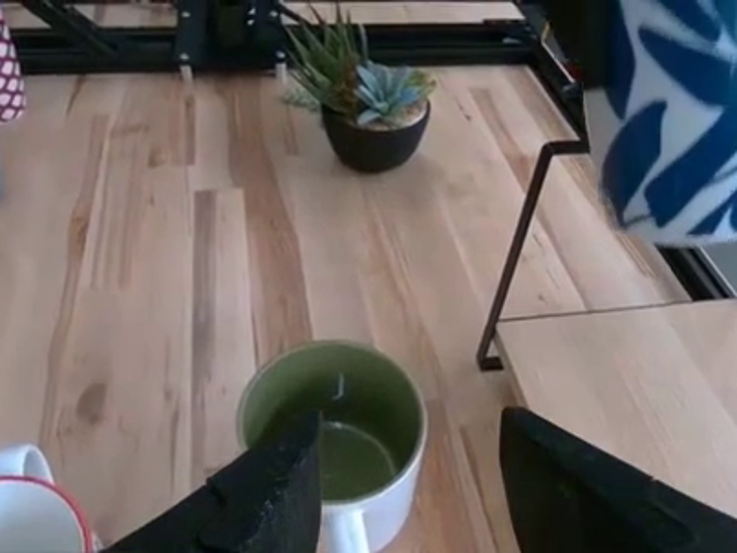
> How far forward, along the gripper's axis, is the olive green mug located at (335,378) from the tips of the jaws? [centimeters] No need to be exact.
22 cm.
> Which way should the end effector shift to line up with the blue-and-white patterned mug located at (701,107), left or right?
Right.
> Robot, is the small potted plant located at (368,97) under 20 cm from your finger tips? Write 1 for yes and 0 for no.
0
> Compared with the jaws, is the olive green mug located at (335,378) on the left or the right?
Left.
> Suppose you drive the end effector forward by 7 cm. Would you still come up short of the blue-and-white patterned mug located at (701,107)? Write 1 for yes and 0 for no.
1
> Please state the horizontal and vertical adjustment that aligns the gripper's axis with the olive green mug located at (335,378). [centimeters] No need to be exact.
2 cm to the left / 9 cm down.
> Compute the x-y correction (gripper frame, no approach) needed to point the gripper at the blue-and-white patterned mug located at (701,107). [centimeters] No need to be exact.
11 cm to the right / 6 cm up.
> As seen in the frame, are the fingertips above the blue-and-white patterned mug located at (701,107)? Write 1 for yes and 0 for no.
0.
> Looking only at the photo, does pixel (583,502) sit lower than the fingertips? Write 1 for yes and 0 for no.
1.
